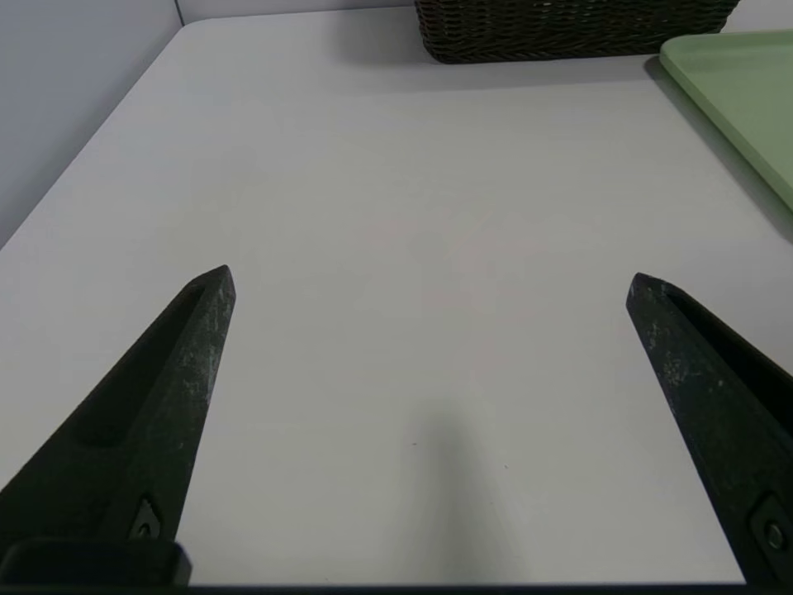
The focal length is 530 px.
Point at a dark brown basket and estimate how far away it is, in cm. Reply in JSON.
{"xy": [476, 30], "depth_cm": 41.2}
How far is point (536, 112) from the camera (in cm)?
36.9
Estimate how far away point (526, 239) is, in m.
0.274
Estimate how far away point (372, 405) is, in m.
0.208
